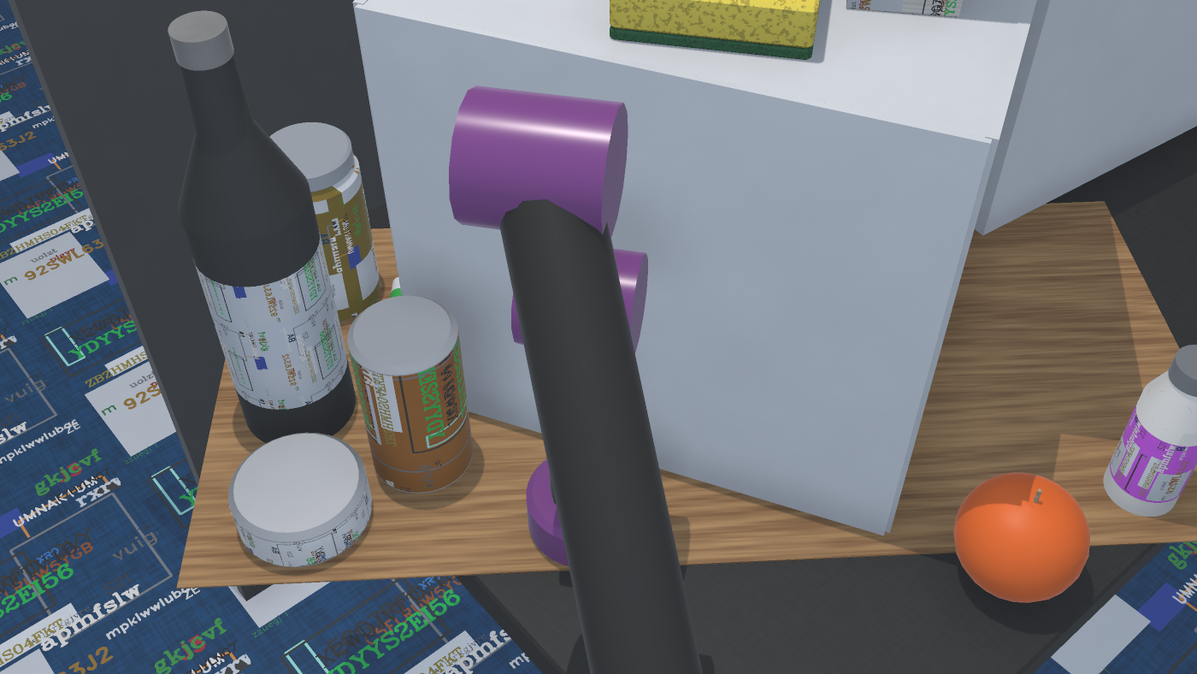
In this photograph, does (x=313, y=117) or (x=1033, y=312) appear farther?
(x=313, y=117)

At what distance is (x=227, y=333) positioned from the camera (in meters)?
0.771

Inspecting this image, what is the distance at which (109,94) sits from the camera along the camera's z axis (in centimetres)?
104.9

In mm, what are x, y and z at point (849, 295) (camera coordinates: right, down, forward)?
(133, -22, 662)

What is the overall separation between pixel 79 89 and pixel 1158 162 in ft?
2.944

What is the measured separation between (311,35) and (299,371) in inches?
18.61

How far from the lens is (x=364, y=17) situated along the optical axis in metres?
0.653

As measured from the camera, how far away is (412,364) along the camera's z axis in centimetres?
72.9

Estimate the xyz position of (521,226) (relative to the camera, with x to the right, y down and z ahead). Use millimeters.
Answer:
(-30, -43, 488)

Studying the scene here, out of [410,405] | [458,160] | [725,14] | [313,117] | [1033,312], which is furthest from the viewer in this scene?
[313,117]

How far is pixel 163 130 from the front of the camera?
3.622 feet

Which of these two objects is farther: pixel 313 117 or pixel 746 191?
pixel 313 117

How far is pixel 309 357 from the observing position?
2.594ft

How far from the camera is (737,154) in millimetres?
625

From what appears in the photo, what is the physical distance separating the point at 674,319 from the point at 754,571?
0.171 meters

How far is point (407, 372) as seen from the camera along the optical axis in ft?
2.389

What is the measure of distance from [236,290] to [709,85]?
0.312 meters

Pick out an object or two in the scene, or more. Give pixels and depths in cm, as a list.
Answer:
- bottle (257, 250): 71.5 cm
